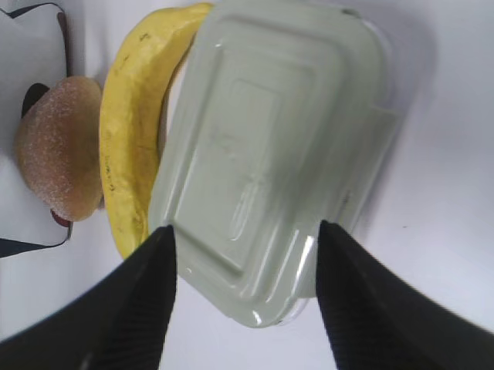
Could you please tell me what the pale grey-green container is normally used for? Storing or carrying food
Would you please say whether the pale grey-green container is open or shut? Shut
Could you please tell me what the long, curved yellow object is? It is a banana.
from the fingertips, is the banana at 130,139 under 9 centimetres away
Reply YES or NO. NO
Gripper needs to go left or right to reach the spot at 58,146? left
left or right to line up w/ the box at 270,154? right
